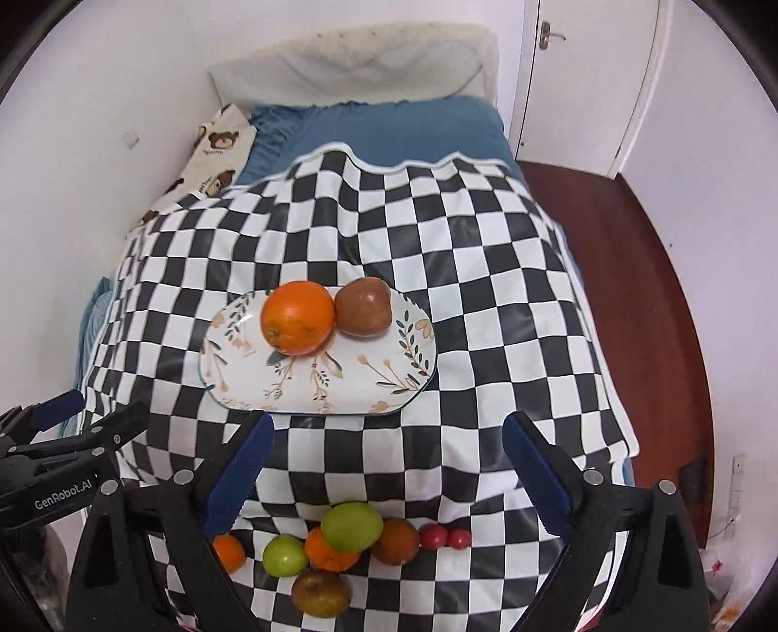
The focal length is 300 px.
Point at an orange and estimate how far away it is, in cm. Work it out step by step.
Position in the image: (298, 312)
Opposite edges: (297, 281), (297, 355)
Size in the image = 355 - 281 = 74 px
Actual size ≈ 7.2 cm
Distance = focal length · actual size / size in the image = 300 · 7.2 / 74 = 29.2 cm
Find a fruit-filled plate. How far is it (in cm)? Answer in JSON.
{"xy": [349, 376], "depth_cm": 30.7}
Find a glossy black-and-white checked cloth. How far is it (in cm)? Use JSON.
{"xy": [455, 233], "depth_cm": 33.7}
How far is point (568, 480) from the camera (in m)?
0.07
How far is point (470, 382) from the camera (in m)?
0.28
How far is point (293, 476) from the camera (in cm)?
24.8
